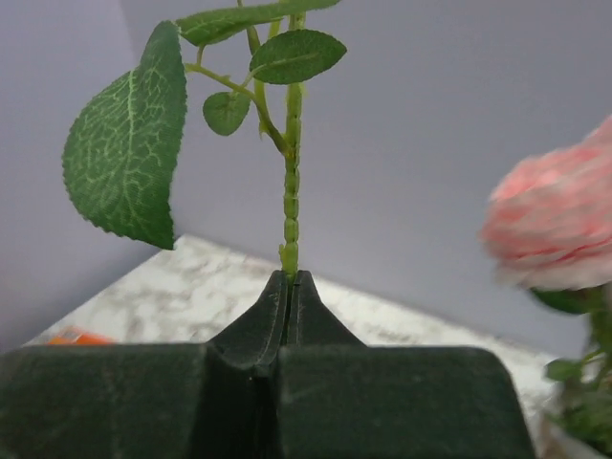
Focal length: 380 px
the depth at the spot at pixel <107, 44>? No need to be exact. 66 centimetres
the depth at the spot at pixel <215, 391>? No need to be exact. 4 centimetres
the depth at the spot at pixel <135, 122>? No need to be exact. 8 centimetres
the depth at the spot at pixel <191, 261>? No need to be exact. 82 centimetres
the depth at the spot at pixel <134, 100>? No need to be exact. 8 centimetres
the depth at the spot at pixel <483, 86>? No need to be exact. 47 centimetres
